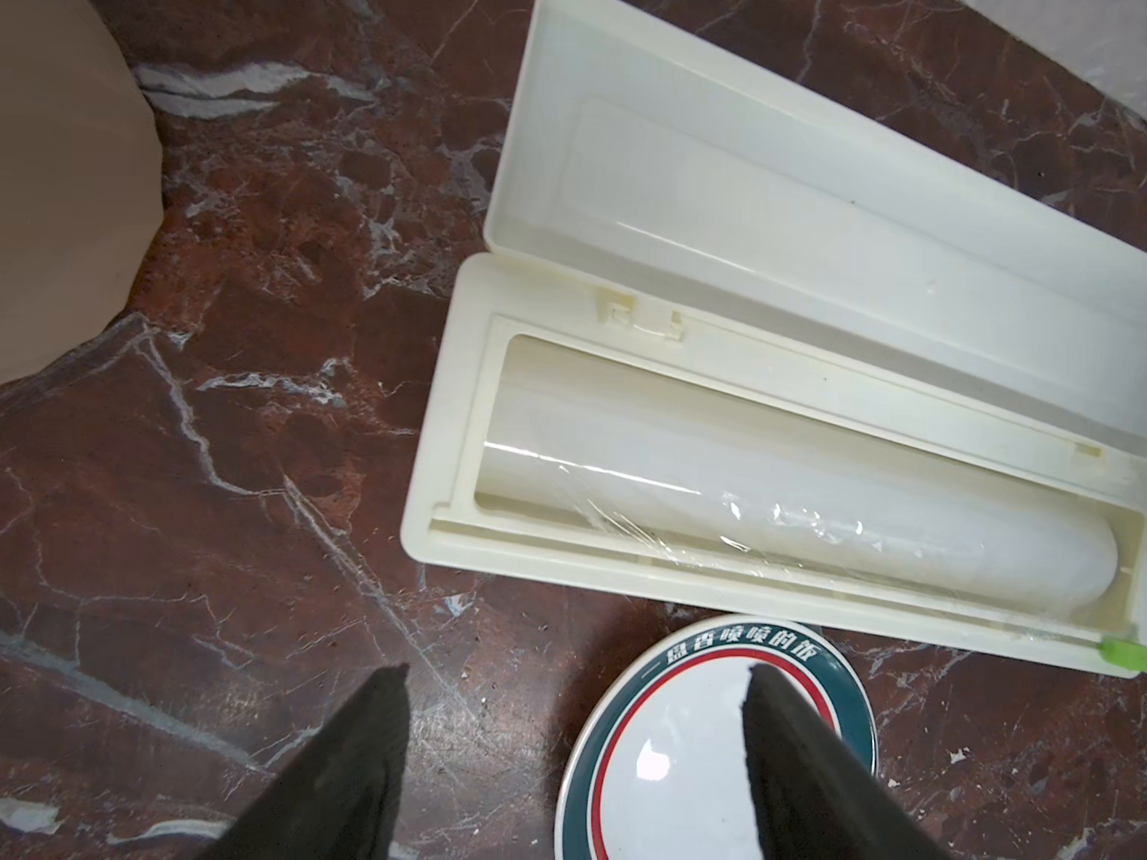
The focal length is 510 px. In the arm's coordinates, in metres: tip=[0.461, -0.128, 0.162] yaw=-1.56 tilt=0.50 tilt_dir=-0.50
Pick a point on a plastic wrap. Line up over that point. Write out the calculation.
Plastic wrap: pixel (754, 521)
Going straight down, the gripper lands at: (519, 570)
Gap right in the picture ~ 0.086 m
Gap up in the picture ~ 0.008 m
Picture right, in the arm's axes = (cos(yaw), sin(yaw)) = (cos(-1.56), sin(-1.56)) = (0.011, -1.000)
Picture up, in the arm's axes = (-sin(yaw), cos(yaw)) = (1.000, 0.011)
Move = gap right * picture right + gap up * picture up = 0.086 * (0.011, -1.000) + 0.008 * (1.000, 0.011) = (0.009, -0.086) m
New position = tip + move = (0.461, -0.128) + (0.009, -0.086) = (0.470, -0.214) m
Distance to move = sqrt(0.009**2 + (-0.086)**2) = 0.086 m
Lined up before moving (within 0.02 m)? 0.086 >= 0.02, so no
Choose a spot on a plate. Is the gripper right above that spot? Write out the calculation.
Plate: pixel (668, 786)
Going straight down, the gripper lands at: (519, 570)
Gap right in the picture ~ 0.088 m
Gap up in the picture ~ -0.142 m
Picture right, in the arm's axes = (cos(yaw), sin(yaw)) = (cos(-1.56), sin(-1.56)) = (0.011, -1.000)
Picture up, in the arm's axes = (-sin(yaw), cos(yaw)) = (1.000, 0.011)
Move = gap right * picture right + gap up * picture up = 0.088 * (0.011, -1.000) + (-0.142) * (1.000, 0.011) = (-0.141, -0.090) m
New position = tip + move = (0.461, -0.128) + (-0.141, -0.090) = (0.320, -0.218) m
Distance to move = sqrt((-0.141)**2 + (-0.090)**2) = 0.167 m
Lined up (within 0.02 m)? 0.167 >= 0.02, so no
